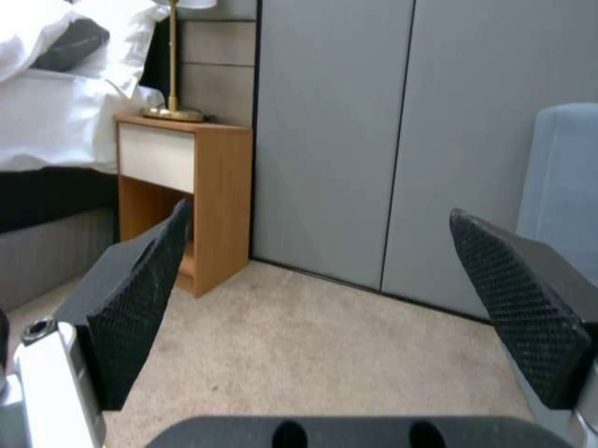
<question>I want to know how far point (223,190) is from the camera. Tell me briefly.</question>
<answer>From the lens, point (223,190) is about 1066 mm away.</answer>
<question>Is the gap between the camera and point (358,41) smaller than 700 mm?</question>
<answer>no</answer>
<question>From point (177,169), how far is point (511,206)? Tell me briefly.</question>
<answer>The straight-line distance between point (177,169) and point (511,206) is 1091 mm.</answer>
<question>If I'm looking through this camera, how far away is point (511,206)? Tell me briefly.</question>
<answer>Looking through the camera, point (511,206) is about 984 mm away.</answer>
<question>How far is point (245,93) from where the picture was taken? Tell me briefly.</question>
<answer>Measured from the camera, point (245,93) is 1202 mm away.</answer>
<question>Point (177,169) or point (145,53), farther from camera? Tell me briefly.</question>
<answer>As for point (177,169) and point (145,53), the farther away is point (145,53).</answer>
